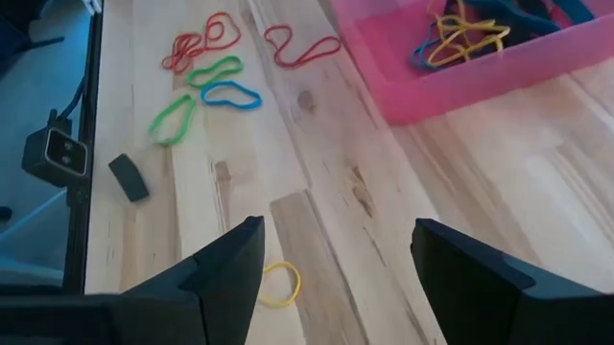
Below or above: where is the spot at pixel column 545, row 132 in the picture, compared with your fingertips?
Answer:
above
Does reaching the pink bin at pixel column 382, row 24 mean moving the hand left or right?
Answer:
right
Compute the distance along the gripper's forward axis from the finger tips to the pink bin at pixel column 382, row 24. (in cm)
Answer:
31.7 cm
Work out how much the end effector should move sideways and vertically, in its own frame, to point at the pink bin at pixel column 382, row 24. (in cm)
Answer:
right 7.3 cm, up 9.3 cm
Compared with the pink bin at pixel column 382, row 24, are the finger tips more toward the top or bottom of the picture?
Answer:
bottom
